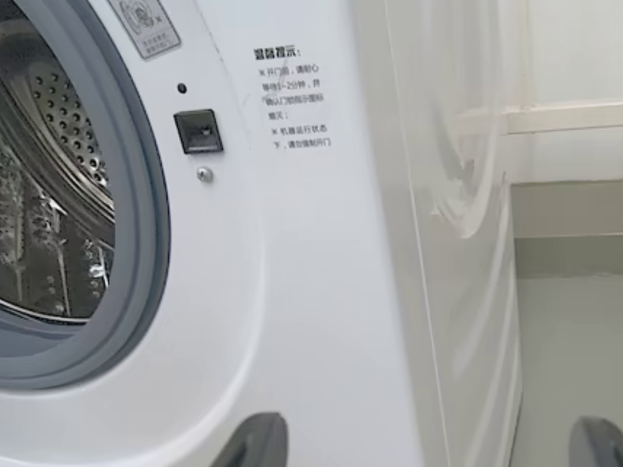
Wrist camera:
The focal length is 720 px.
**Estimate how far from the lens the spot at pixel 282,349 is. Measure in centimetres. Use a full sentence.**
In camera coordinates, the spot at pixel 282,349 has a depth of 40 centimetres.

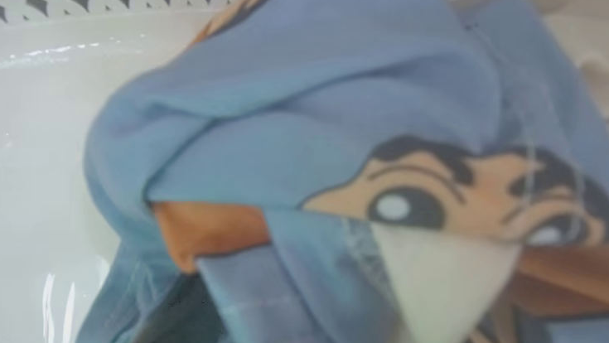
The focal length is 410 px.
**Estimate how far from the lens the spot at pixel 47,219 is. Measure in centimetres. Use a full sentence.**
In camera coordinates, the spot at pixel 47,219 has a depth of 14 centimetres.

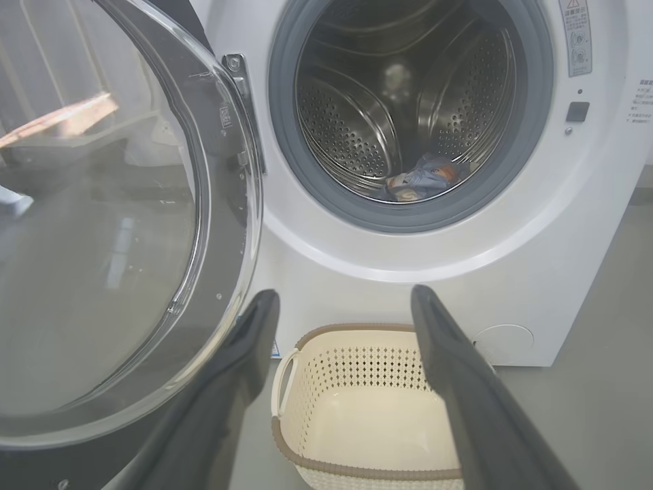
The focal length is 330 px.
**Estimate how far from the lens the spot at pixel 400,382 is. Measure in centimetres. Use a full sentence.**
In camera coordinates, the spot at pixel 400,382 has a depth of 57 centimetres.

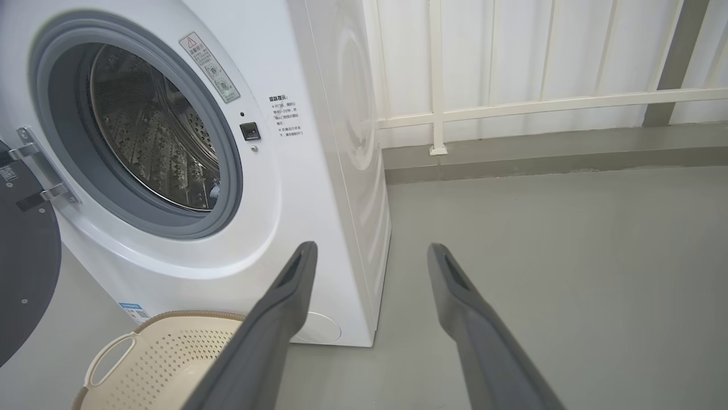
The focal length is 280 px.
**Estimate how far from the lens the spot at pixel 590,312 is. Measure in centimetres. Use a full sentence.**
In camera coordinates, the spot at pixel 590,312 has a depth of 54 centimetres.

